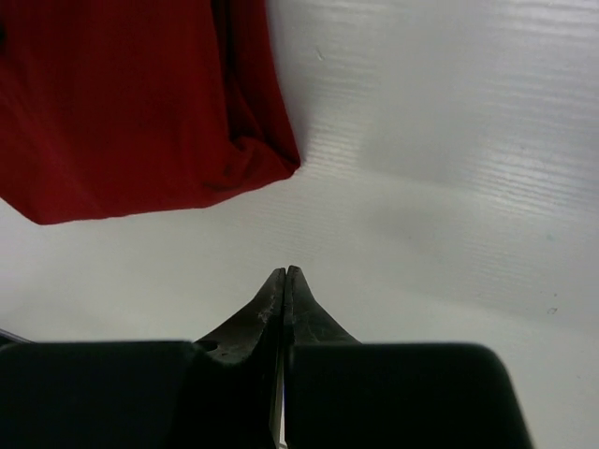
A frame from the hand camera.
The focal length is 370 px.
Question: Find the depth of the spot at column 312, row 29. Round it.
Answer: 6 inches

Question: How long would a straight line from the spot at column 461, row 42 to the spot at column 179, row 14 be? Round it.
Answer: 5 inches

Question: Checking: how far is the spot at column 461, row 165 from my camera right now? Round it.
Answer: 7 inches

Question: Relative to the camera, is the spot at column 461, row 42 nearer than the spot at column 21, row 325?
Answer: yes

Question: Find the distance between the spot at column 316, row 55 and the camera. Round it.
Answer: 7 inches

